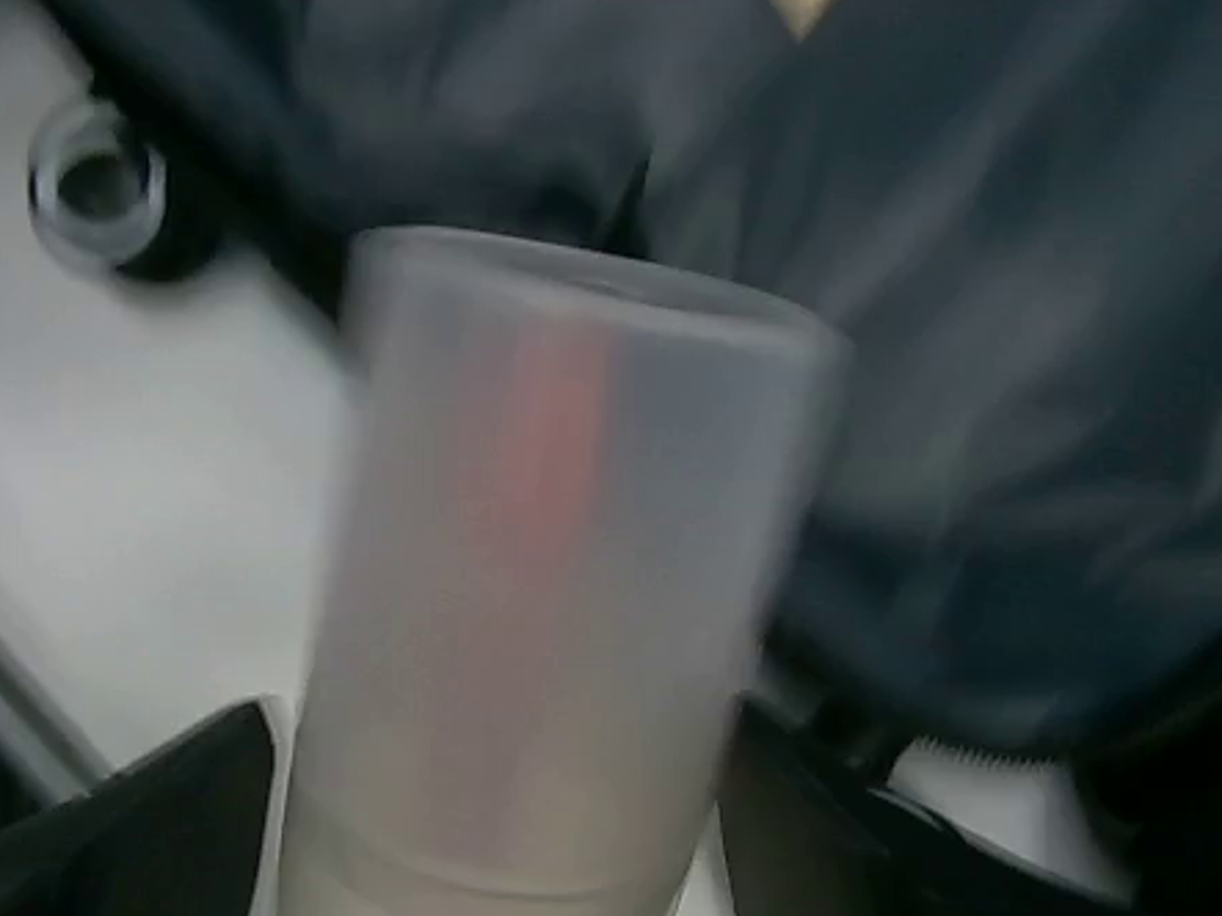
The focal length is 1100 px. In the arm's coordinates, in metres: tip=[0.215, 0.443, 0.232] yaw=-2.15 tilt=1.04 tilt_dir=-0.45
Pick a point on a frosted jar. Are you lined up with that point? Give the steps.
Frosted jar: pixel (525, 594)
Going straight down, the gripper lands at: (491, 717)
Gap right in the image: about 0.015 m
Gap up in the image: about 0.011 m
Image right, in the arm's axes = (cos(yaw), sin(yaw)) = (cos(-2.15), sin(-2.15)) = (-0.547, -0.837)
Image up, in the arm's axes = (-sin(yaw), cos(yaw)) = (0.837, -0.547)
Move = gap right * image right + gap up * image up = 0.015 * (-0.547, -0.837) + 0.011 * (0.837, -0.547) = (0.001, -0.019) m
Target = tip + move = (0.215, 0.443) + (0.001, -0.019) = (0.216, 0.424) m
Distance to move = sqrt(0.001^2 + (-0.019)^2) = 0.019 m
Lined up (within 0.02 m)? 0.019 < 0.02, so yes
